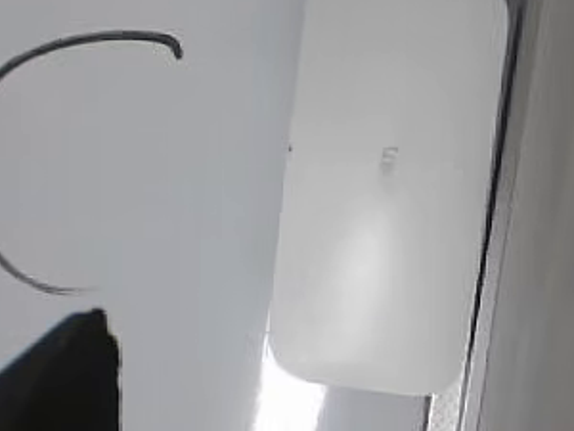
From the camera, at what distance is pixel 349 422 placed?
0.311m

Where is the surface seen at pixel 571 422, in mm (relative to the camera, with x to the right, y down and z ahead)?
(95, 69, 311)

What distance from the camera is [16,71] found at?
0.312 m

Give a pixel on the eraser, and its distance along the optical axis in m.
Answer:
[387,177], 0.278 m

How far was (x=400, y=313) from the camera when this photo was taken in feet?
0.929

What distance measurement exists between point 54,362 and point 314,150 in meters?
0.183

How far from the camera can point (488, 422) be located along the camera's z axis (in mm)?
316

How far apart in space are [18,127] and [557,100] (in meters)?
0.176

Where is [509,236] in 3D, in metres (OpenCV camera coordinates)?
(0.074, 0.007, 0.306)

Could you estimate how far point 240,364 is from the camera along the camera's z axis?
1.033 ft

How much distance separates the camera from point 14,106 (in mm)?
314

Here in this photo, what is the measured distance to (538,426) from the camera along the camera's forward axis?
1.028 feet

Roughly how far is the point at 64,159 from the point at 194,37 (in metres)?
0.059

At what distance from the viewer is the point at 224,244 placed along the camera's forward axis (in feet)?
1.017

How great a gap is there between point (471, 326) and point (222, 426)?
0.089 meters
